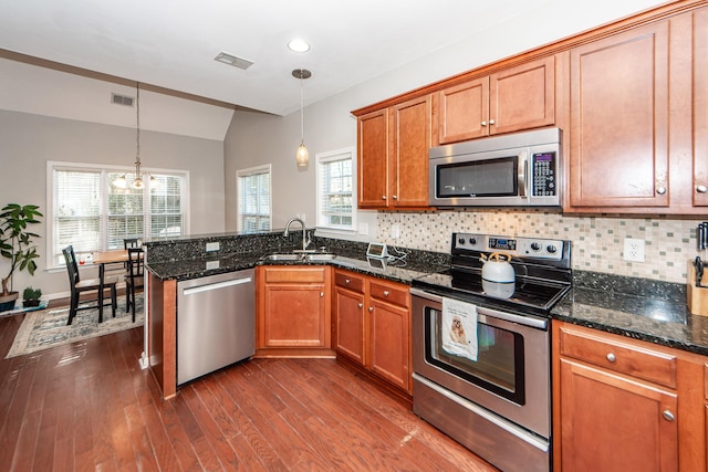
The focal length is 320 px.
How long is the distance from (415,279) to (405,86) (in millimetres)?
1861

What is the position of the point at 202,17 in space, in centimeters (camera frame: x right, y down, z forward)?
(-105, -152, 224)

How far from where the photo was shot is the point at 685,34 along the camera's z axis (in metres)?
1.43

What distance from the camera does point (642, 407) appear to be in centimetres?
132

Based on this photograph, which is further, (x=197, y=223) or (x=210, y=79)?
(x=197, y=223)

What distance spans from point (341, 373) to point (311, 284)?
80 centimetres

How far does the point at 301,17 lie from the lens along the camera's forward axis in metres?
2.26

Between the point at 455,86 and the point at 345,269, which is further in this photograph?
the point at 345,269

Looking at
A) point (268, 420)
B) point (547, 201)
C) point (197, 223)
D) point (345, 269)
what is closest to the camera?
point (547, 201)

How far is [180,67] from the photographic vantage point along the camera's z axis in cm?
302

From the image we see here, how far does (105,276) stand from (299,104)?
3.94 metres

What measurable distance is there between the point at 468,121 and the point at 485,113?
0.12 m

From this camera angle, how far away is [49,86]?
182 inches

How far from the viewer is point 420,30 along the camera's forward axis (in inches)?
96.3

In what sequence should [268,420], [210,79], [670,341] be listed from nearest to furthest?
[670,341] → [268,420] → [210,79]

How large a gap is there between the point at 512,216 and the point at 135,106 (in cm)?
604

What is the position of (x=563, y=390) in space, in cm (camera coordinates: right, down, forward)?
(99, 73, 152)

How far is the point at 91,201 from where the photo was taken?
5457 millimetres

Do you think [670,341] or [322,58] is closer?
[670,341]

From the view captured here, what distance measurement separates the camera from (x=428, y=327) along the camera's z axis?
6.79ft

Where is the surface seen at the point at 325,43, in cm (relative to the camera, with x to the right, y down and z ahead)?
(-23, -157, 262)

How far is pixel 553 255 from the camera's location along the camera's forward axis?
80.9 inches

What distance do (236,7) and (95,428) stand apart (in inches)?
114
